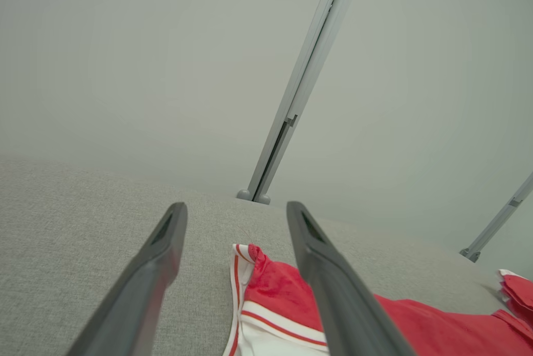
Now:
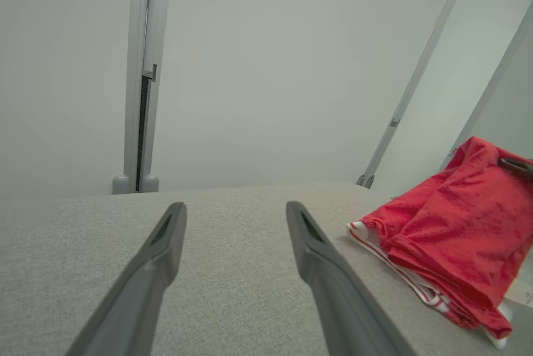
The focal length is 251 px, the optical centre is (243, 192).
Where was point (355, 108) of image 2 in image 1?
[469, 179]
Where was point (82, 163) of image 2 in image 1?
[223, 174]
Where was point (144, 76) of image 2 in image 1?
[285, 121]
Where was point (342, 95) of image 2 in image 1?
[457, 164]
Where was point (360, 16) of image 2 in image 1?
[489, 96]
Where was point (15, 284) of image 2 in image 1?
[227, 234]
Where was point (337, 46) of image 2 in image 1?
[460, 119]
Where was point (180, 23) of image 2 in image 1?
[324, 88]
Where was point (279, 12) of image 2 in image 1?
[408, 86]
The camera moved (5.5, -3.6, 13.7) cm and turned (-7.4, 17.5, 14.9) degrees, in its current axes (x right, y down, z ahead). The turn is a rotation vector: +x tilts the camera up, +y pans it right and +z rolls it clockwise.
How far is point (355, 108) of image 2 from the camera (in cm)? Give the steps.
Match in image 1: (469, 179)
Lens distortion: too large to triangulate
Depth ≈ 87.9 cm
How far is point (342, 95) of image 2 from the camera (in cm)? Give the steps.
Match in image 1: (457, 164)
Lens distortion: too large to triangulate
Depth ≈ 81.8 cm
